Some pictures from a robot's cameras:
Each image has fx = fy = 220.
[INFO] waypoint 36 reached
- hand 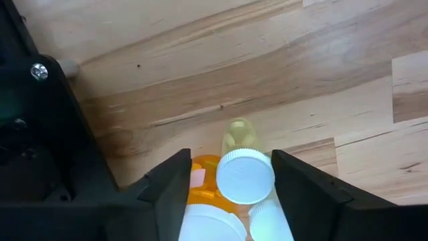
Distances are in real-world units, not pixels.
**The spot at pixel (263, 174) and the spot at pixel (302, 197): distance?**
about 0.9 in

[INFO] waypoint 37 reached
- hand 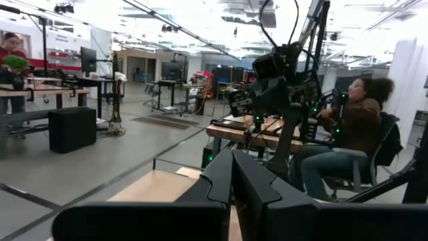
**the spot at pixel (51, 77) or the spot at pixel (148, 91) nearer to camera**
the spot at pixel (51, 77)

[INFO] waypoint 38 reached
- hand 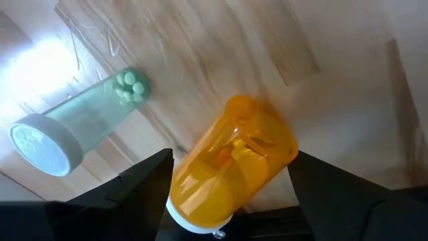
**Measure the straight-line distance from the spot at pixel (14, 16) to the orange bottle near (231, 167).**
about 6.0 in

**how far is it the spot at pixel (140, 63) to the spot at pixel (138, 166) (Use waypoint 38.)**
about 2.6 in

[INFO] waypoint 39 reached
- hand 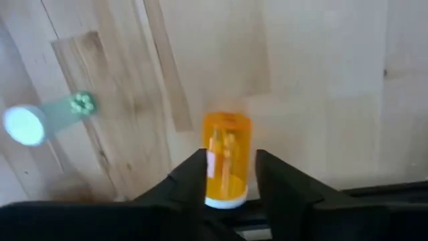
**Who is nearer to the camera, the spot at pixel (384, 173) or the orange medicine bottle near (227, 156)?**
the orange medicine bottle near (227, 156)

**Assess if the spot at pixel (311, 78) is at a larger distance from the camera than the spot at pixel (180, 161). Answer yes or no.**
no

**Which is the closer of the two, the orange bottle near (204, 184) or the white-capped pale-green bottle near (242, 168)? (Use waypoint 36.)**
the white-capped pale-green bottle

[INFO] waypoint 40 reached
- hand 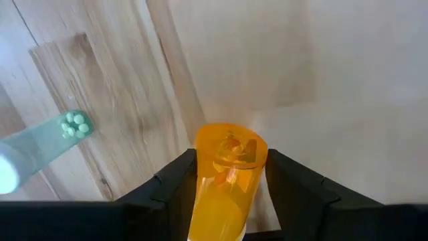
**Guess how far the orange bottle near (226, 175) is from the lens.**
about 4.0 in

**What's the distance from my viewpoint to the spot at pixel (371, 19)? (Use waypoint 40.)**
about 4.8 in

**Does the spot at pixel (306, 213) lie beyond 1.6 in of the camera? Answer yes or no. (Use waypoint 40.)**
yes

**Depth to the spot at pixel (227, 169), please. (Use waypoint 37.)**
about 3.1 in

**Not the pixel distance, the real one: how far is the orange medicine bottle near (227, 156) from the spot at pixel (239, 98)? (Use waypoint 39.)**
about 2.6 in

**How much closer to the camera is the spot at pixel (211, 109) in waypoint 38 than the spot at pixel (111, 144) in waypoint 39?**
3.4 in

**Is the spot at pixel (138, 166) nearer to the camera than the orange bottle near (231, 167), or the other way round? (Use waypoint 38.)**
the spot at pixel (138, 166)

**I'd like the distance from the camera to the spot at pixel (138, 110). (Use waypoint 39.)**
about 7.8 in

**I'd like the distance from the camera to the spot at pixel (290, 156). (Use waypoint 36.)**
about 3.7 in

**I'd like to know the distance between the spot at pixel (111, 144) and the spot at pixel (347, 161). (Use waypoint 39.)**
about 8.9 in

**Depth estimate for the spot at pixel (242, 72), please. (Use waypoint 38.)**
about 4.3 in

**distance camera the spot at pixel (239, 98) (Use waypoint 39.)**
about 7.4 in

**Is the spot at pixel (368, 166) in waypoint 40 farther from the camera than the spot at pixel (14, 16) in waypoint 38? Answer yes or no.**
yes

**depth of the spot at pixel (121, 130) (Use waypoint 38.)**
about 6.1 in

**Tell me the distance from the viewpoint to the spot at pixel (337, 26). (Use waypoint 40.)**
about 4.9 in

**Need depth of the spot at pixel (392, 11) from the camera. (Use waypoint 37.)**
about 157.2 in

